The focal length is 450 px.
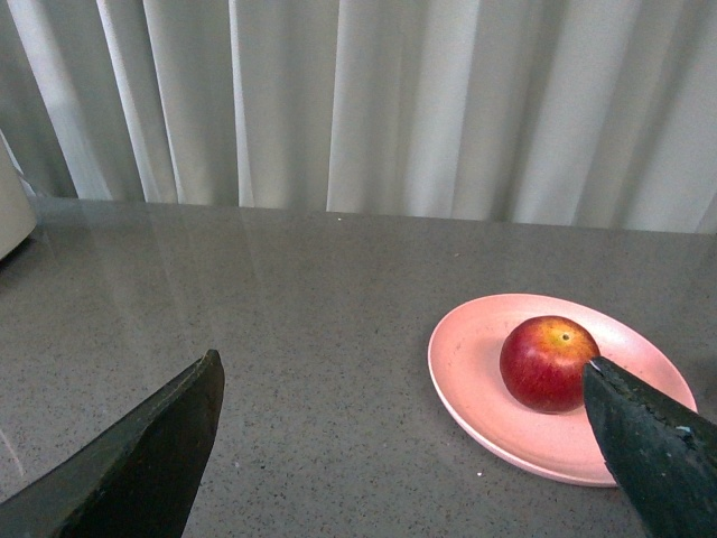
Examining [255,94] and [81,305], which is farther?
[255,94]

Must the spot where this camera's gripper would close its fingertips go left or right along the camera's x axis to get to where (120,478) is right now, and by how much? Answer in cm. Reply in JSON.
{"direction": "left", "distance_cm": 4.4}

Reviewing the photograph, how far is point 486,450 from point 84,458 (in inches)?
13.52

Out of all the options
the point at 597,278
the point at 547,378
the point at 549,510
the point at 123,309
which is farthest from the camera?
the point at 597,278

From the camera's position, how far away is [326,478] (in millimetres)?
338

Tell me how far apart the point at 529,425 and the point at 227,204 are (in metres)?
0.618

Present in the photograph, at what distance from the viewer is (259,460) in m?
0.351

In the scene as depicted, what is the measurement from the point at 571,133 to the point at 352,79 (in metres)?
0.323

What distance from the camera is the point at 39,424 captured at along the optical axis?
1.252 feet

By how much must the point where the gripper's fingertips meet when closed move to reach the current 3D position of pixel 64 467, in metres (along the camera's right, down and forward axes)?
(-0.052, 0.007, -0.036)

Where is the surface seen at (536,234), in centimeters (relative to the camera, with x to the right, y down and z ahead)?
(27.4, -6.2, 68.4)

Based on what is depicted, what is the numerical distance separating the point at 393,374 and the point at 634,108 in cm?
52.2

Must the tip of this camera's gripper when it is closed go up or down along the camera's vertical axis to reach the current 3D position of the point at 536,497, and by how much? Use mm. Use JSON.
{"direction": "down", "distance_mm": 141}

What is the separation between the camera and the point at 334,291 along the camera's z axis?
0.553m

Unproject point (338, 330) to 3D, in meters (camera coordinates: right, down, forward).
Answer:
(-0.020, 0.059, 0.488)

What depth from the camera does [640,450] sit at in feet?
0.269

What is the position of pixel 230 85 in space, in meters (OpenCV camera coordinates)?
(-0.194, -0.290, 0.679)

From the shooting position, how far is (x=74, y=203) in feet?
2.630

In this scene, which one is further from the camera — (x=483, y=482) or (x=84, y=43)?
(x=84, y=43)

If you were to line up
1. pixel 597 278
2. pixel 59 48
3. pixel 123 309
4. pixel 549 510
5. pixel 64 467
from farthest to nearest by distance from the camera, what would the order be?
pixel 59 48 > pixel 597 278 > pixel 123 309 > pixel 549 510 > pixel 64 467

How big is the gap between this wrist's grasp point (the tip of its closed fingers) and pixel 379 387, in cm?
32.5

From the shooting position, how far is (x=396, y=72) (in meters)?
0.640

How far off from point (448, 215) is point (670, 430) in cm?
68.6

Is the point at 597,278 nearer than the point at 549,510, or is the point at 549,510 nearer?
the point at 549,510

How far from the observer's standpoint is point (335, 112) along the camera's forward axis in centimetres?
65.8

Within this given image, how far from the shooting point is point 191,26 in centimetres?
62.5

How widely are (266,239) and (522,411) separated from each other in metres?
0.437
